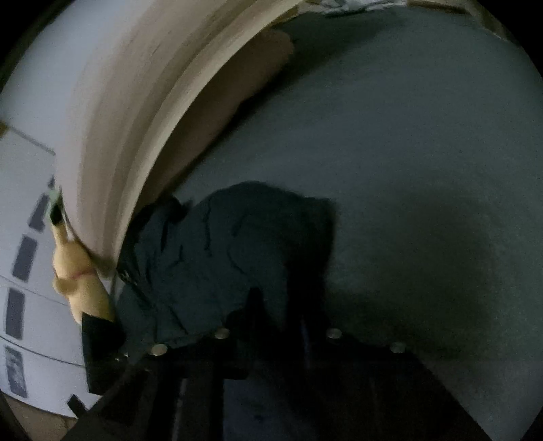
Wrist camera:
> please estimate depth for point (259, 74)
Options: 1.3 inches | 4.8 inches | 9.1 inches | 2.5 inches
9.1 inches
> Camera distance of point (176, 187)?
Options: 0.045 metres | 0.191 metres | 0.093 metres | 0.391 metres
0.391 metres
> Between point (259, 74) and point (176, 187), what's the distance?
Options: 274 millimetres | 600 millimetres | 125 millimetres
274 millimetres
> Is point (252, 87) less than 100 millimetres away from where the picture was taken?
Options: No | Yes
No
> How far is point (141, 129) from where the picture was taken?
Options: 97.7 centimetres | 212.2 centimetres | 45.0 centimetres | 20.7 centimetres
20.7 centimetres
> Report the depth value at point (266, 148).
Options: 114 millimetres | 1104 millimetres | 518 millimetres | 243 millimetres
243 millimetres
